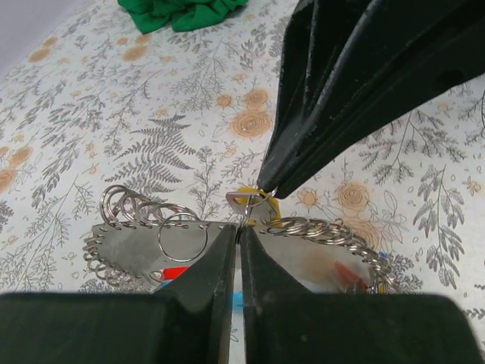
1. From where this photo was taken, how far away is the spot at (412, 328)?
3.2 cm
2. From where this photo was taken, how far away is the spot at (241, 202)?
15.6 cm
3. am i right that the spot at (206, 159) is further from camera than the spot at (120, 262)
yes
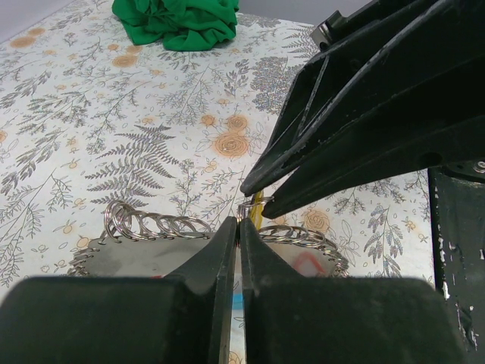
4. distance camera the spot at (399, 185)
33.1 cm
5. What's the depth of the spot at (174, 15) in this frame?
49.0 cm
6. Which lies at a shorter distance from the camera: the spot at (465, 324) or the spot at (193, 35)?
the spot at (465, 324)
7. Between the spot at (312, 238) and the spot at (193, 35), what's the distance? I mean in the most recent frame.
45.4 cm
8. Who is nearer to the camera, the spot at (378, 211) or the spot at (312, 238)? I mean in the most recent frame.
the spot at (312, 238)
